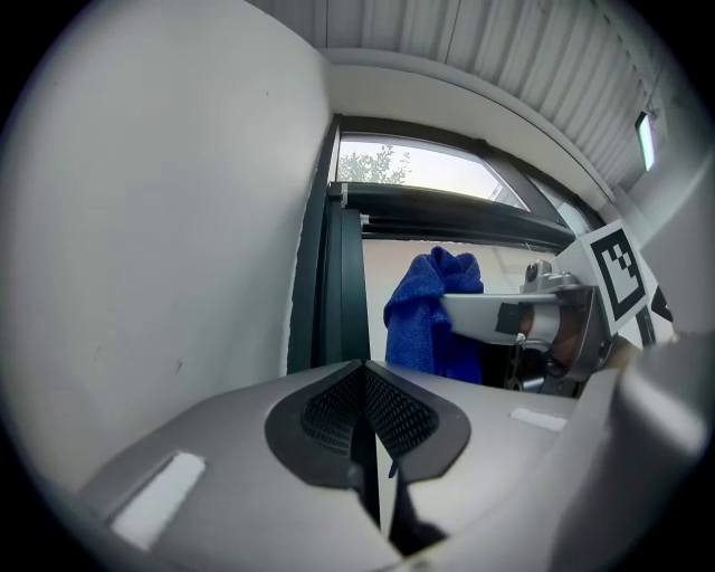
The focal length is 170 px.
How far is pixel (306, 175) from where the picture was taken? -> Roughly 281 mm from the viewpoint.
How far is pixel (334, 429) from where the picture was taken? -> Roughly 75 mm from the viewpoint.
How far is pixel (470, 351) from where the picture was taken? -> Roughly 102 mm from the viewpoint.
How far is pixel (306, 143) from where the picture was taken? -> Roughly 267 mm from the viewpoint.
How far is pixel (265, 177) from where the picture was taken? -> Roughly 136 mm from the viewpoint.
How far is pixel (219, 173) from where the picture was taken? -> Roughly 76 mm from the viewpoint.
